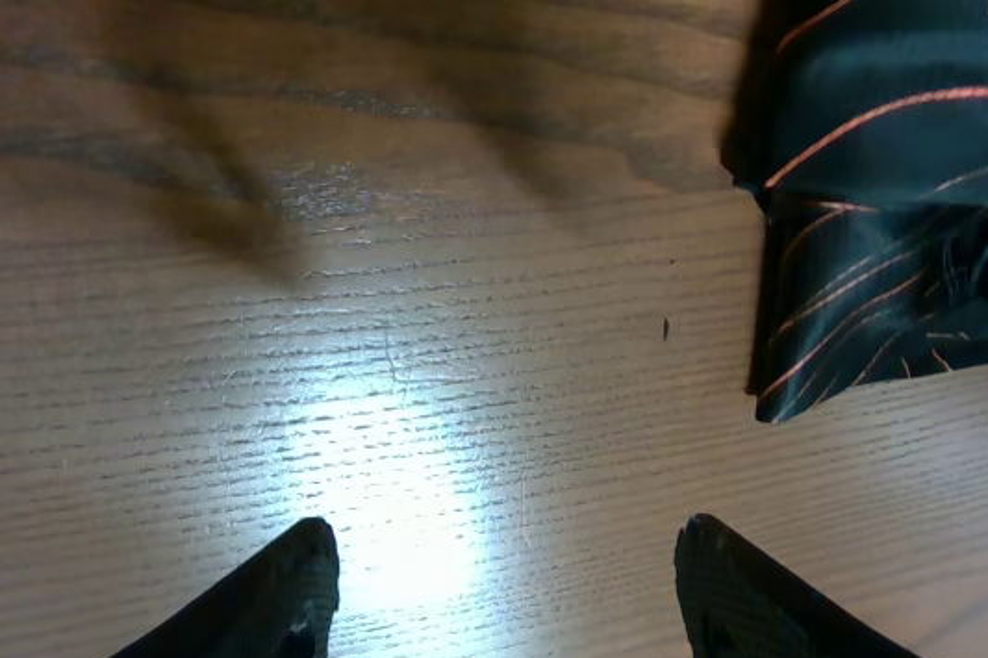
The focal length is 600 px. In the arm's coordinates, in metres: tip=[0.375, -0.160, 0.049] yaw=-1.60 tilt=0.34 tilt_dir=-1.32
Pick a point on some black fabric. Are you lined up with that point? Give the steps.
Black fabric: pixel (909, 151)
Going straight down, the gripper lands at: (429, 392)
Offset right in the picture ≈ 0.099 m
Offset up in the picture ≈ 0.058 m
Picture right, in the arm's axes = (cos(yaw), sin(yaw)) = (cos(-1.60), sin(-1.60)) = (-0.029, -1.000)
Picture up, in the arm's axes = (-sin(yaw), cos(yaw)) = (1.000, -0.029)
Move = offset right × picture right + offset up × picture up = 0.099 × (-0.029, -1.000) + 0.058 × (1.000, -0.029) = (0.055, -0.101) m
New position = tip + move = (0.375, -0.160) + (0.055, -0.101) = (0.430, -0.261) m
Distance to move = √(0.055² + (-0.101)²) = 0.115 m
Lined up (within 0.02 m)? 0.115 ≥ 0.02, so no
